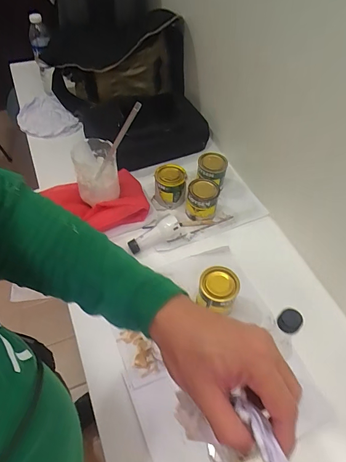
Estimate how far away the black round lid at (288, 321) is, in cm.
44.9
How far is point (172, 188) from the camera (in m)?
0.798
